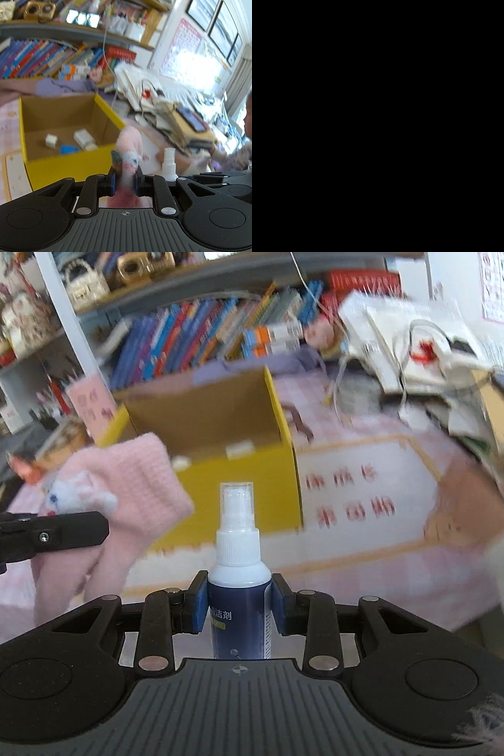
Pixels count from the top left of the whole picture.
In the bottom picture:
Question: From this vantage point, how far off is the dark blue spray bottle at (x=239, y=562)? Measure in millimetres.
Answer: Somewhere near 116 mm.

Question: How distant is the spot at (x=309, y=395) from the dark blue spray bottle at (x=239, y=562)? Measure in millimetres.
Answer: It comes to 511 mm.

Question: How far away from the viewer does the spot at (x=13, y=469) sit? Measure in millimetres.
Answer: The camera is 572 mm from the spot at (x=13, y=469).

Question: Is the gap between the camera and the spot at (x=241, y=292) smaller than 1000 mm?
Answer: yes

Question: The spot at (x=441, y=600) — depth? Measure in millimetres.
Answer: I'd estimate 234 mm.

